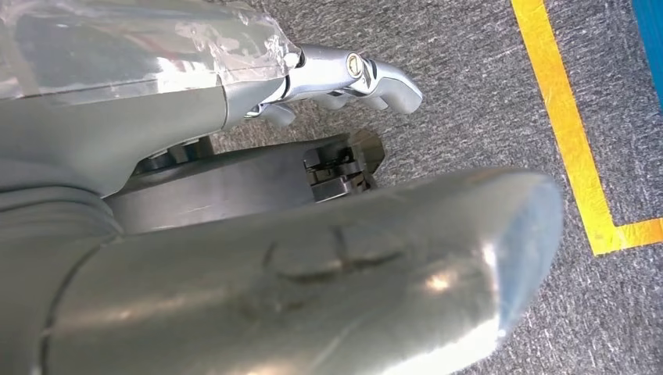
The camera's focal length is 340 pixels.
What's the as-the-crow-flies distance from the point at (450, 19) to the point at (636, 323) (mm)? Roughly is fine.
approx 487 mm

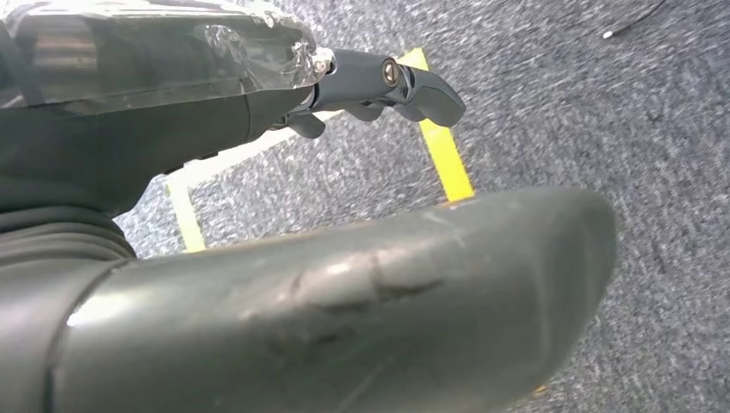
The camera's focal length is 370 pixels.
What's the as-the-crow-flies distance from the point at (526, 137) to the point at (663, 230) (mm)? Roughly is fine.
approx 176 mm

